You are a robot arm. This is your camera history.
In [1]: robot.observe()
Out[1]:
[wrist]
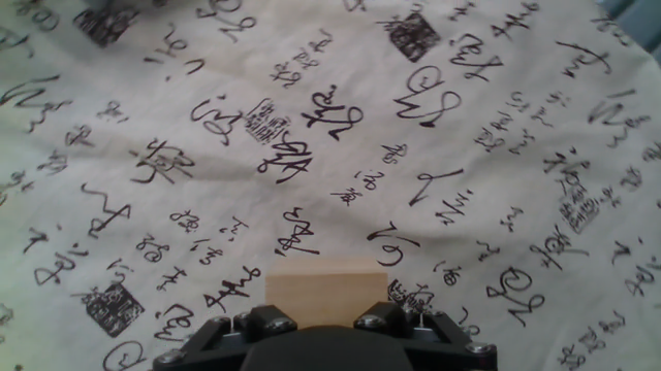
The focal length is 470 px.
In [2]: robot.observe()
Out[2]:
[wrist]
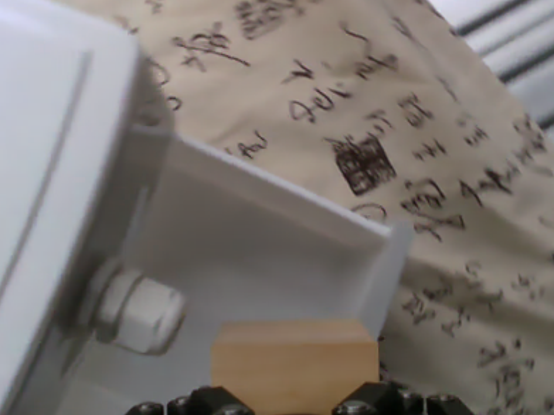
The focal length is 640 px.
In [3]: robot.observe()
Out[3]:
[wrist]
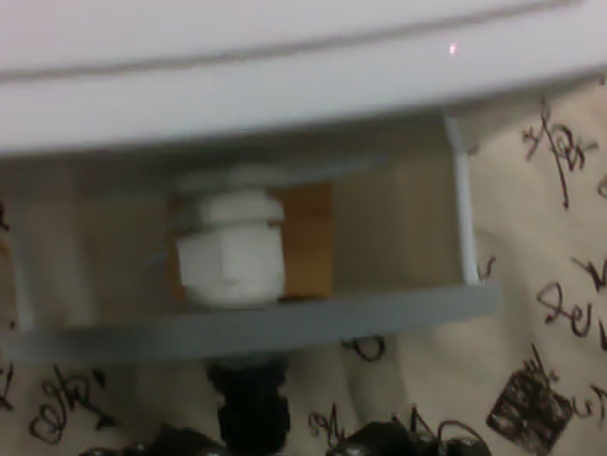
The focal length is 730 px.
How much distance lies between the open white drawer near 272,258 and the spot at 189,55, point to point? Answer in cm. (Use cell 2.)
In the real scene, the open white drawer near 272,258 and the spot at 189,55 are separated by 13.9 cm, point to point.
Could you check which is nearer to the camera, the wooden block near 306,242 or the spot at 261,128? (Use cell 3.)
In the comparison between the wooden block near 306,242 and the spot at 261,128, the closer to the camera is the spot at 261,128.
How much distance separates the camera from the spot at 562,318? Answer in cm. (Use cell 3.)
The z-distance from the camera to the spot at 562,318 is 33.4 cm.
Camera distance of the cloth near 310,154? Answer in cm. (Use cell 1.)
The image puts the cloth near 310,154 at a depth of 35.3 cm.
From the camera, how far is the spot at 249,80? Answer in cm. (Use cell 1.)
Looking through the camera, the spot at 249,80 is about 35.6 cm away.
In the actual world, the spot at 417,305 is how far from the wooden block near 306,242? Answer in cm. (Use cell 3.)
From the spot at 417,305 to the wooden block near 306,242 it is 4.9 cm.
